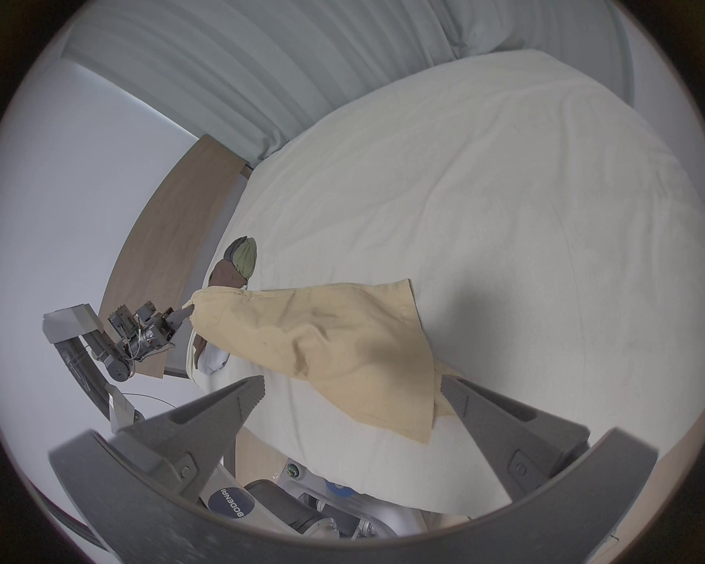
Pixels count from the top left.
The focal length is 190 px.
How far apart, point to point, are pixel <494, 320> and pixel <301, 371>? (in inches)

10.4 in.

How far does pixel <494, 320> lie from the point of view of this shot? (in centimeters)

19.1 cm.

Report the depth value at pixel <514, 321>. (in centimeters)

17.7 cm.

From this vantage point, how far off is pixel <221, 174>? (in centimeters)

102.3 cm.

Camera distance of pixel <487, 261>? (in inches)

8.5 in.

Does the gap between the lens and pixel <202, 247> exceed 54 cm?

Yes.

